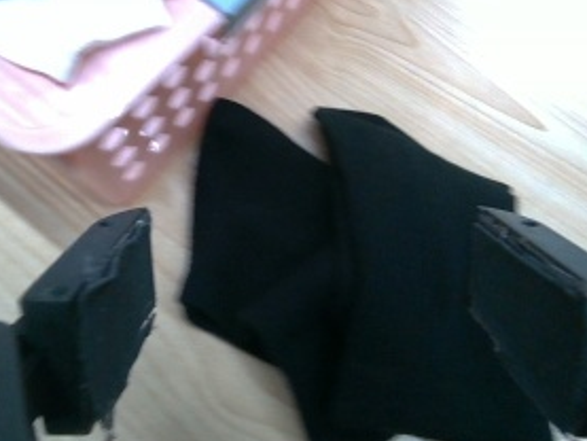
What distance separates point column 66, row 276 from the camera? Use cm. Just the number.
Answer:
7.0
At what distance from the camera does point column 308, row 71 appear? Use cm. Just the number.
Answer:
22.1
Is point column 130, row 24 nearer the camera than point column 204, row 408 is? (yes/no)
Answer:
No.
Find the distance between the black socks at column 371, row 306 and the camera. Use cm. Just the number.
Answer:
19.4
